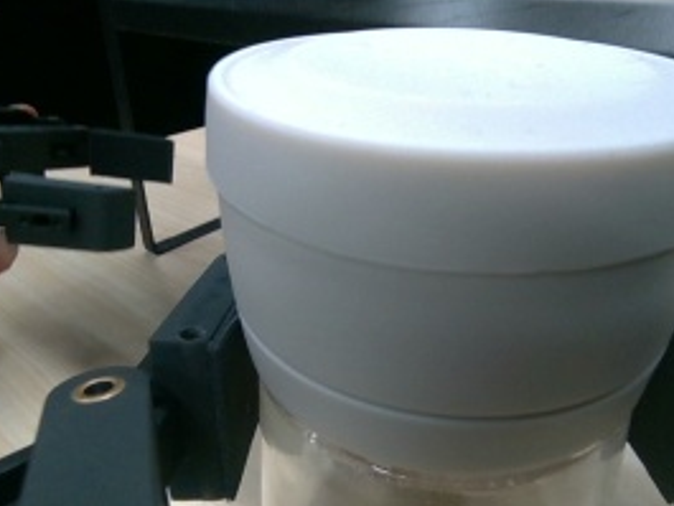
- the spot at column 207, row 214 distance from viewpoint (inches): 18
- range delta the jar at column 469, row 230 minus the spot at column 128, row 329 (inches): -11
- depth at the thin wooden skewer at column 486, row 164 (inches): Not in the image
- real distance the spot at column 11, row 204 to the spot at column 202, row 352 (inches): 6
